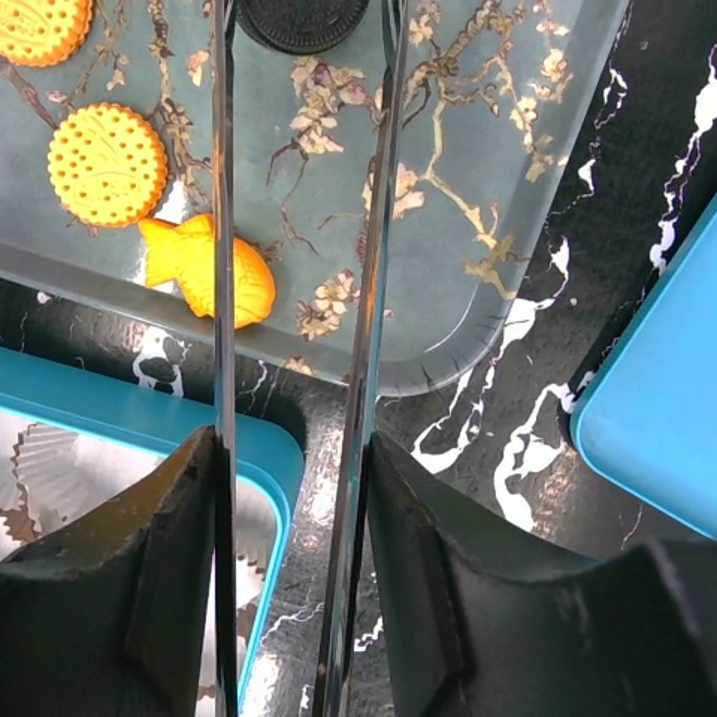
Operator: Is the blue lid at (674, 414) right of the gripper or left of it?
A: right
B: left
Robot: A
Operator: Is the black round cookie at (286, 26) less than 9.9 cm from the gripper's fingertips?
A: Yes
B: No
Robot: B
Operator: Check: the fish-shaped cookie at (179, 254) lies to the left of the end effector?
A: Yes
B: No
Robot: A
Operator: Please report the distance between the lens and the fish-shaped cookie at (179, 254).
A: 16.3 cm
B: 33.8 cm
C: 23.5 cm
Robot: C
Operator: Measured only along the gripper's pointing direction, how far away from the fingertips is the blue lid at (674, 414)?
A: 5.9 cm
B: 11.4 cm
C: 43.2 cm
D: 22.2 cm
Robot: A
